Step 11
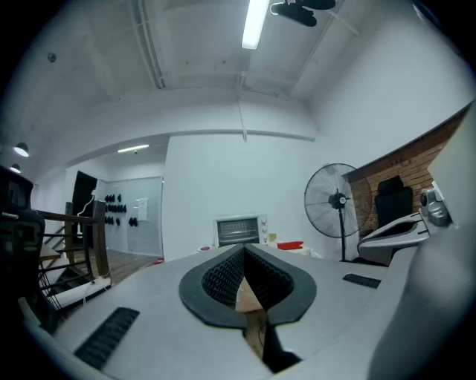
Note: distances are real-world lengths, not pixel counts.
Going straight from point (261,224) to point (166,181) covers 1.1 m.
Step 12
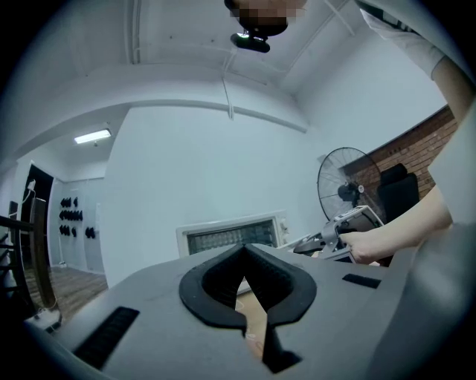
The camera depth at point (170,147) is 0.7 m.
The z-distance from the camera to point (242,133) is 1.1 m.
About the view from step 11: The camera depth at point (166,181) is 1.2 m.
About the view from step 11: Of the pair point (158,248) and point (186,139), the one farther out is point (158,248).
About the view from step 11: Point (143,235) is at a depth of 2.4 m.
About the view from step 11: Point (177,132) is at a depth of 1.3 m.
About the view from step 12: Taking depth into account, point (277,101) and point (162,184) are 2.2 m apart.
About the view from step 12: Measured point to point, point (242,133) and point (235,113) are 0.3 m apart.
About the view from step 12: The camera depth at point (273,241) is 0.4 m.
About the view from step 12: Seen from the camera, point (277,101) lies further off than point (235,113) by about 0.5 m.
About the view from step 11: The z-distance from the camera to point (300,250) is 0.6 m.
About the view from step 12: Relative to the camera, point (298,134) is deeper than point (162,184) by 1.0 m.
